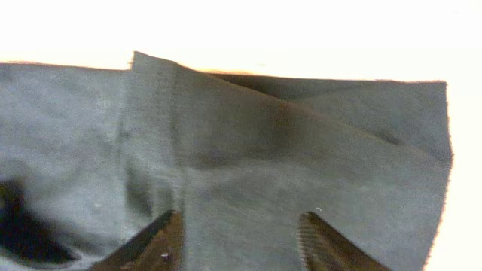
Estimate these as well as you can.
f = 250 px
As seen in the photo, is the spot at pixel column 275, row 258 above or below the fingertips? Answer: below
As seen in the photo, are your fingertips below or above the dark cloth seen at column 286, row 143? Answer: below
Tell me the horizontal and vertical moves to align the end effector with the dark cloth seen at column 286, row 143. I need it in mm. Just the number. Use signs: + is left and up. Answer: -27, 7
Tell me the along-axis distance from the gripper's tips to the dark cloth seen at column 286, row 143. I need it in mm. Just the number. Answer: 55
